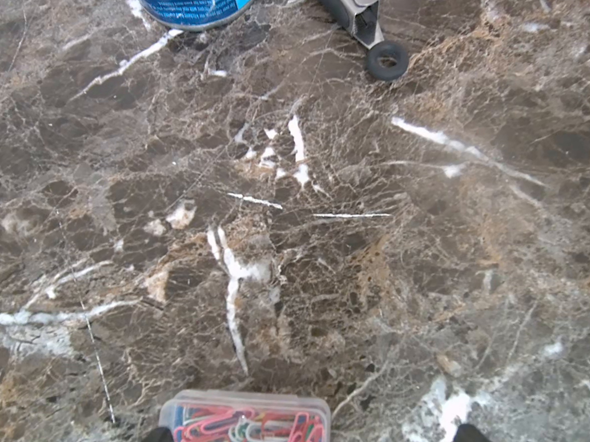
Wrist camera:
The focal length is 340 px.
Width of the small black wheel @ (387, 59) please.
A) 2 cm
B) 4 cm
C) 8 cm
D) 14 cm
A) 2 cm
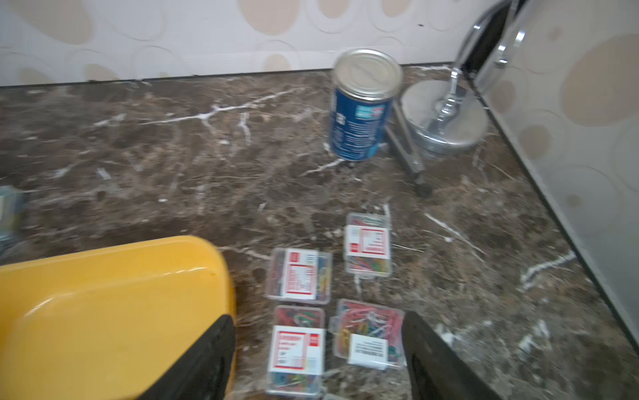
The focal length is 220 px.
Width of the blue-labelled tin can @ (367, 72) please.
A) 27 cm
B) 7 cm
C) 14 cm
B) 7 cm
